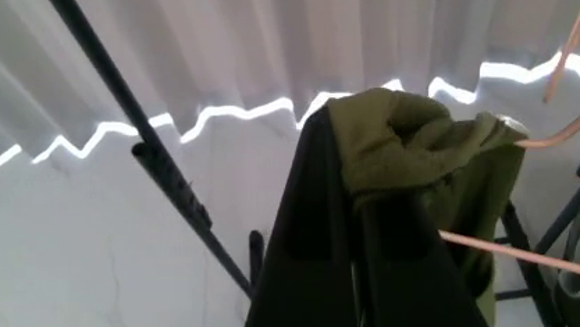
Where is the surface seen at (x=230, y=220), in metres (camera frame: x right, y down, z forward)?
(-0.179, 0.174, 1.395)

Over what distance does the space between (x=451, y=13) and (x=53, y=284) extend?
1.432 meters

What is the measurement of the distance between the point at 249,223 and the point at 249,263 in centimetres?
14.5

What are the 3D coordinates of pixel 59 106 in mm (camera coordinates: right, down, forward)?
(-770, -192, 1498)

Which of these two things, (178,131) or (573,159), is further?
(178,131)

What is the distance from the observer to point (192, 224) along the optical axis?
0.812 metres

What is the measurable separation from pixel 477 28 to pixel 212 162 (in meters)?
0.944

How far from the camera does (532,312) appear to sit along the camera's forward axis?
3.724 ft

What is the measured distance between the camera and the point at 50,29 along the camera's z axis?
1.288m

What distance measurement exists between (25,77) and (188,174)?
58.2 cm

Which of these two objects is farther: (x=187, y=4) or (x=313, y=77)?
(x=313, y=77)

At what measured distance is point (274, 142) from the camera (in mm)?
1527

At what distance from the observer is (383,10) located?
1289 millimetres

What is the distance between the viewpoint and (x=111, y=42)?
1312 millimetres

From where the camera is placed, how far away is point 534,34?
138.9 cm

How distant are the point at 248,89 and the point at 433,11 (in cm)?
65.7

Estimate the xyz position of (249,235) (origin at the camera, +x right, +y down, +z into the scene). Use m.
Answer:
(-0.114, 0.210, 1.332)

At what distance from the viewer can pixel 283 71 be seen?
1.454 metres

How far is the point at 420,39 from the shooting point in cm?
133.7

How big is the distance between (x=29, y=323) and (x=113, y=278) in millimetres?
252
